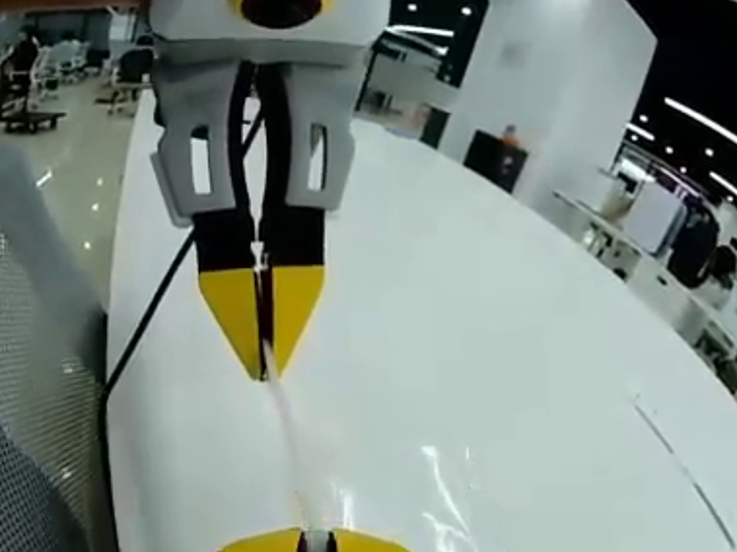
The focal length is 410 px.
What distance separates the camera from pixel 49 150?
246.1cm

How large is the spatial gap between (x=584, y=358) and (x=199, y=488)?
20.43 inches

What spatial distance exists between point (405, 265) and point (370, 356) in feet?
0.722

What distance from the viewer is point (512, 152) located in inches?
98.28

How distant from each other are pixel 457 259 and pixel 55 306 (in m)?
0.558

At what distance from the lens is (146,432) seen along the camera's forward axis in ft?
0.684

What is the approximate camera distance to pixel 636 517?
280 mm

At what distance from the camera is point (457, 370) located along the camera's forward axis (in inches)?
15.06

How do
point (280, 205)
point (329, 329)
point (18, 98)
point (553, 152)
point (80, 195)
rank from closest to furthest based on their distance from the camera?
point (280, 205) → point (329, 329) → point (80, 195) → point (553, 152) → point (18, 98)

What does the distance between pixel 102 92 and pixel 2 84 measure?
144.7 centimetres

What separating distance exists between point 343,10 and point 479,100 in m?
3.010

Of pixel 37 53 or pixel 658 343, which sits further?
pixel 37 53

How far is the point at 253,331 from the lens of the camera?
0.164 m

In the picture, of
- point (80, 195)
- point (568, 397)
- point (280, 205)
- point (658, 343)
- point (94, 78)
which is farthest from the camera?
point (94, 78)

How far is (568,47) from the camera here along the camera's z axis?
2165mm

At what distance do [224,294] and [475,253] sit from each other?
0.604 metres

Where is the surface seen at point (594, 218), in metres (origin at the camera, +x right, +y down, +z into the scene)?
(1.403, -0.392, 2.262)

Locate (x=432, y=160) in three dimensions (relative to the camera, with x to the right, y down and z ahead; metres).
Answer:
(0.249, -0.441, 1.507)

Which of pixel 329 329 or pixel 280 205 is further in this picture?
pixel 329 329

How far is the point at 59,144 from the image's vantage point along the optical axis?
2.616m

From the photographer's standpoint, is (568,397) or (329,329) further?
(568,397)

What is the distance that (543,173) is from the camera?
249.5 centimetres

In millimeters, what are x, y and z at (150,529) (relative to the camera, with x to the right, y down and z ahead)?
(-109, 129, 158)
